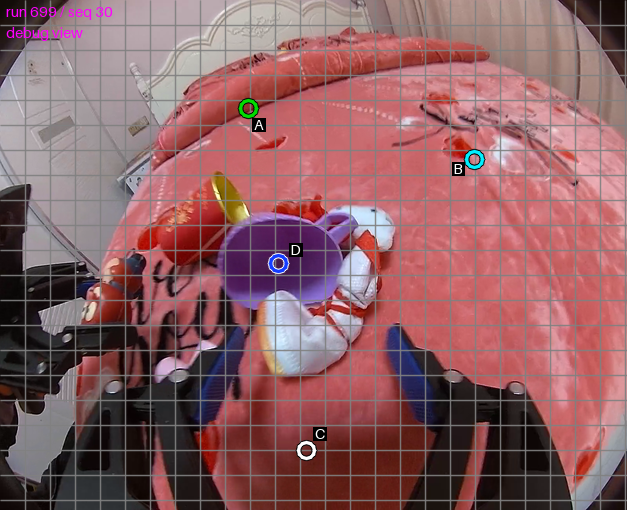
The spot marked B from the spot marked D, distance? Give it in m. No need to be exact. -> About 0.25 m.
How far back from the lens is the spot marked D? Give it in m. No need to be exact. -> It's roughly 0.14 m from the lens.
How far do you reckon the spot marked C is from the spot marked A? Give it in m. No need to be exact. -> 0.78 m or so.
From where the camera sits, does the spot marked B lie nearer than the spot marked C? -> no
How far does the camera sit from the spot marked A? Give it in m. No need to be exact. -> Depth: 0.60 m.
